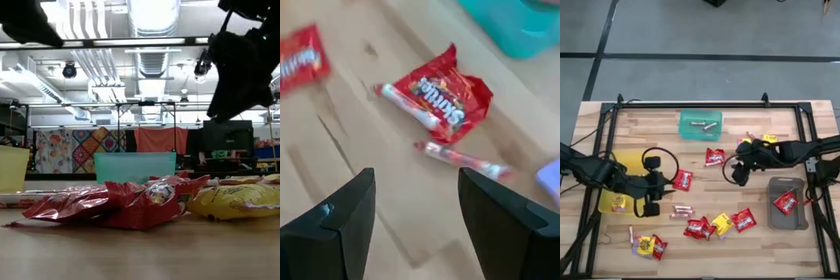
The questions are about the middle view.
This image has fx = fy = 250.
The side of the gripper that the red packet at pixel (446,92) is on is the right.
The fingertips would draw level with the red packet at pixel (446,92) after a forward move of 5 inches.
